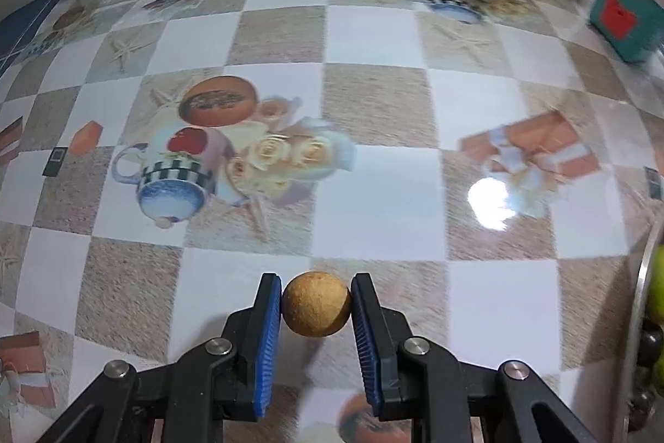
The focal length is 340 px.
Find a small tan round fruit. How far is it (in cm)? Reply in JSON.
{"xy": [317, 310], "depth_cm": 10.9}
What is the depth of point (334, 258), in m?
0.156
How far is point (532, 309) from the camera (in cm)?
13.6
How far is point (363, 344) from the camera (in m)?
0.089
